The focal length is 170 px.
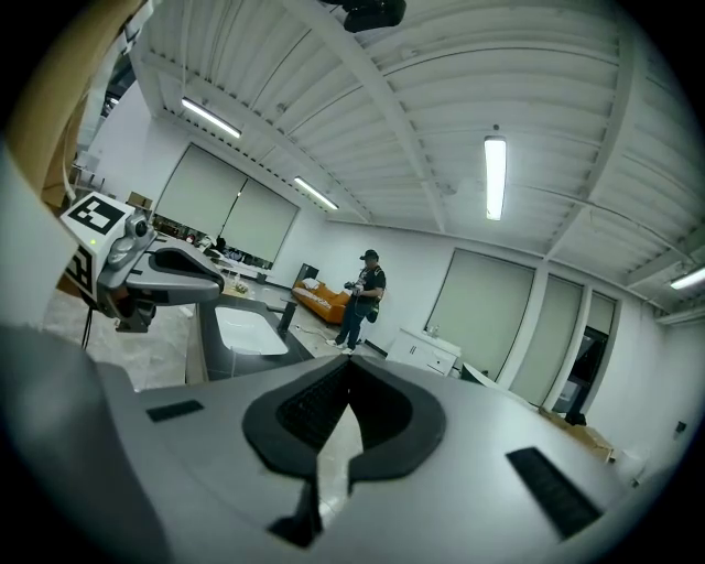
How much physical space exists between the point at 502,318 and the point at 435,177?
2.52m

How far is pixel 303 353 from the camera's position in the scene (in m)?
0.77

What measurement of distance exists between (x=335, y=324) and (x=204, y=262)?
4069 millimetres

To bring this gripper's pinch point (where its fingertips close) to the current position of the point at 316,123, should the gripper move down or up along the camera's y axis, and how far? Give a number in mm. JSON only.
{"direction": "up", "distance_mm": 2155}

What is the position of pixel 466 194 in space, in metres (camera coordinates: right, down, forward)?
(1.620, -1.159, 1.928)

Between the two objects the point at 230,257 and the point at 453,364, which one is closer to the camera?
the point at 453,364

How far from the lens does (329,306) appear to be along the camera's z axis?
3.86m

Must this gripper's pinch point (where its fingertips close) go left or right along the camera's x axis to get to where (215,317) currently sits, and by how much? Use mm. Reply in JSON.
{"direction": "left", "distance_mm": 645}

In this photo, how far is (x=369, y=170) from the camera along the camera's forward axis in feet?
8.05

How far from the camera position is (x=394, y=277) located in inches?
144.58

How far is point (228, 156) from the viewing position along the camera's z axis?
314.6 centimetres

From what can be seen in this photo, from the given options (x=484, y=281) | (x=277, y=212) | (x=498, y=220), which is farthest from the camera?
(x=277, y=212)

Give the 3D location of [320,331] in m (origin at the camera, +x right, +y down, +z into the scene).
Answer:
(-0.632, 1.099, 3.254)

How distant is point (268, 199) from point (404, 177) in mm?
3884

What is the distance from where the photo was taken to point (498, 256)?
245.5 centimetres

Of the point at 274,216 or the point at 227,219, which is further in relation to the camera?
the point at 274,216

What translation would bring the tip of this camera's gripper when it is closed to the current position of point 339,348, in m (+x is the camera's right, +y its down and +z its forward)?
(-0.194, 1.221, 2.705)

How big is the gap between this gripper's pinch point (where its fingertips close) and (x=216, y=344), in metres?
0.66

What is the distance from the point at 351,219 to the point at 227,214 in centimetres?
351.7

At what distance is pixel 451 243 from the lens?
3.08 meters

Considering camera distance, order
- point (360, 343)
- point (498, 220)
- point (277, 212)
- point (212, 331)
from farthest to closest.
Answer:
1. point (277, 212)
2. point (360, 343)
3. point (498, 220)
4. point (212, 331)

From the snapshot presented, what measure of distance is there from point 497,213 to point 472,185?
1.491 ft

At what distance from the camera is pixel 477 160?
1.34m

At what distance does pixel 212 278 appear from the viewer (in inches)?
6.62

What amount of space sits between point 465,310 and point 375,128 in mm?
3155

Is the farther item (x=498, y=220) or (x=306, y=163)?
(x=306, y=163)

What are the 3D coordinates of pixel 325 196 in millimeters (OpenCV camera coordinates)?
(-567, -1776, 3456)
